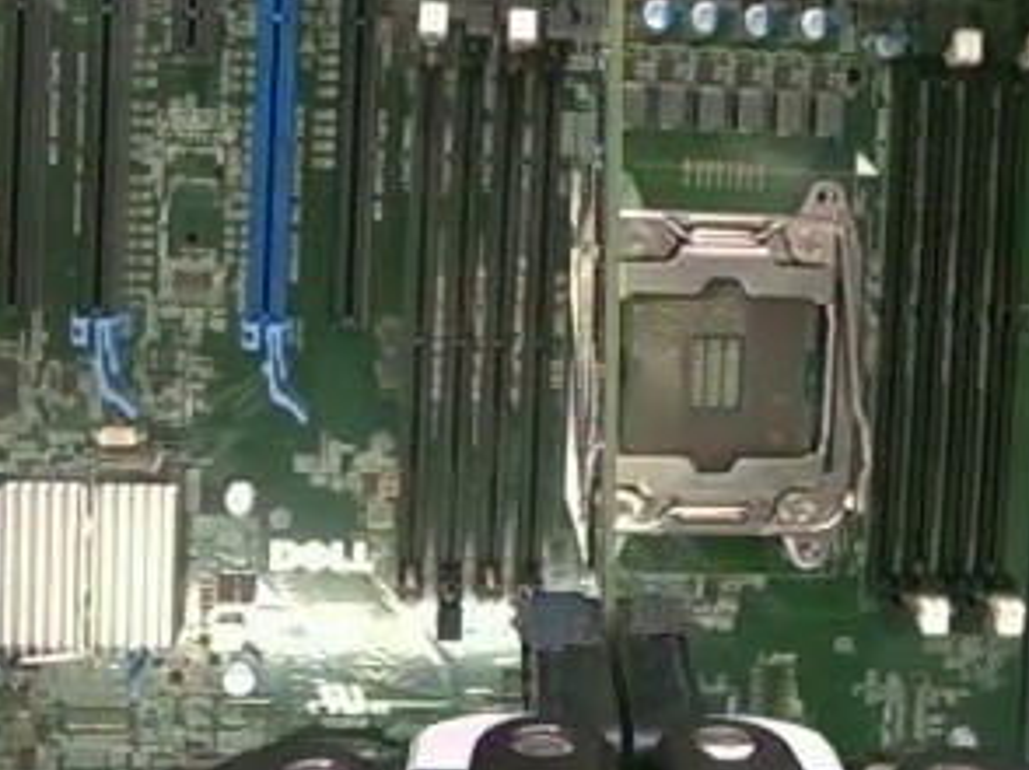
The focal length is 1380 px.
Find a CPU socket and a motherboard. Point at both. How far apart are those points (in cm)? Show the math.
CPU socket: pixel (740, 306), depth ≈ 36.0 cm
Motherboard: pixel (390, 229), depth ≈ 35.3 cm
Offset in the image plane ≈ 9.3 cm
Depth offset = 36.0 − 35.3 = 0.7 cm
Distance = √(offset in the image plane² + depth offset²) = √(9.3² + 0.7²) = 9.3 cm
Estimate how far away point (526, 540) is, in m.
0.357
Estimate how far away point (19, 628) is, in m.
0.340
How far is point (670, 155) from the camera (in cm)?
36.0
